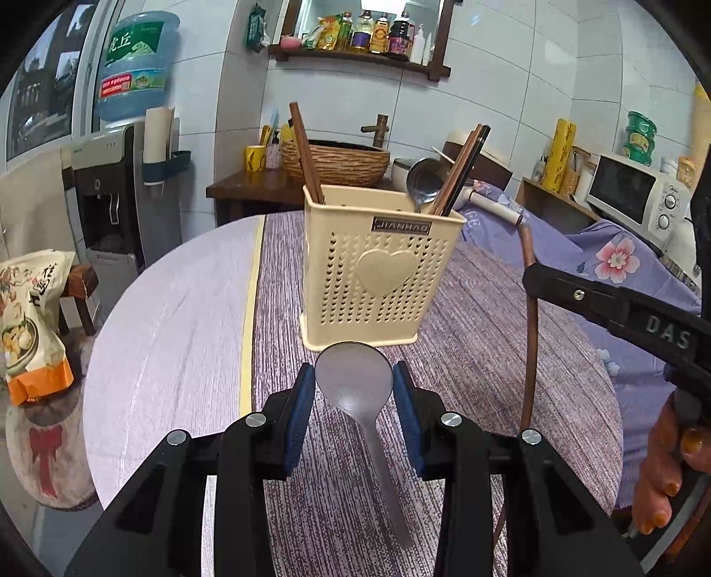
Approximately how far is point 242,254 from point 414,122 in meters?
1.009

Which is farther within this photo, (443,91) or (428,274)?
(443,91)

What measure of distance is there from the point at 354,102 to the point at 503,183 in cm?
71.2

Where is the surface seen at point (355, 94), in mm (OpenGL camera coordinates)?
(0, 876, -929)

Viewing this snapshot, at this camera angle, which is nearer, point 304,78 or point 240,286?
point 240,286

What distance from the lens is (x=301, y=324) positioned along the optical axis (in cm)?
30.7

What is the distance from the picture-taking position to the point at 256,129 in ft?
3.199

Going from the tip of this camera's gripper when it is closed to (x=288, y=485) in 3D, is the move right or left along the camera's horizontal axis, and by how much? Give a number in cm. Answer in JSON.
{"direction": "left", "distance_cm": 4.9}

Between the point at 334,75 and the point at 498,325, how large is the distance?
1159 mm

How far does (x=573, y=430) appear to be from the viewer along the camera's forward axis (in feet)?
0.713

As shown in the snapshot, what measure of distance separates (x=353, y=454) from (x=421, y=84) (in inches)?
50.74

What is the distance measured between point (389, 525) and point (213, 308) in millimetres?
296

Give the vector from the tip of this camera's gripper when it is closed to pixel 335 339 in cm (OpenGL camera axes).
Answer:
(-2.0, -0.8, -15.0)

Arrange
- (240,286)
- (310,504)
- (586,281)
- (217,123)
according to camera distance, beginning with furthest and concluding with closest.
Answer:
(217,123), (240,286), (310,504), (586,281)

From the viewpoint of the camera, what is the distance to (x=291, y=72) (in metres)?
0.861

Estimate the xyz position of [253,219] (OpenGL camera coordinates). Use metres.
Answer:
(-0.211, 0.163, -0.522)

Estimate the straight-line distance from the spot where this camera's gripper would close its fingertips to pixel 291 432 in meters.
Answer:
0.058

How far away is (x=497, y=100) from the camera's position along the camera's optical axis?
87.5 cm

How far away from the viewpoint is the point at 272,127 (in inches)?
38.82

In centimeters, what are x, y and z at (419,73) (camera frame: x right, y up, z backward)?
(27.5, 97.0, -85.1)

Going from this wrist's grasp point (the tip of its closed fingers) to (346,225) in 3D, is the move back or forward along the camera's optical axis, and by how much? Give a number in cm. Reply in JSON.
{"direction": "forward", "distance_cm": 7.2}

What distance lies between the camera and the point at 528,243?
139 mm

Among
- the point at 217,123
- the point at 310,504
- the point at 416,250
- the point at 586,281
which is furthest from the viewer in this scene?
the point at 217,123

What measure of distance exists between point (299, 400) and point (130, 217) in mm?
866

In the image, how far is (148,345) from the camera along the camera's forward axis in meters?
0.234

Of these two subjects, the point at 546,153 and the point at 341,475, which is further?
the point at 546,153

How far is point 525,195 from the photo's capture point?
1.101 meters
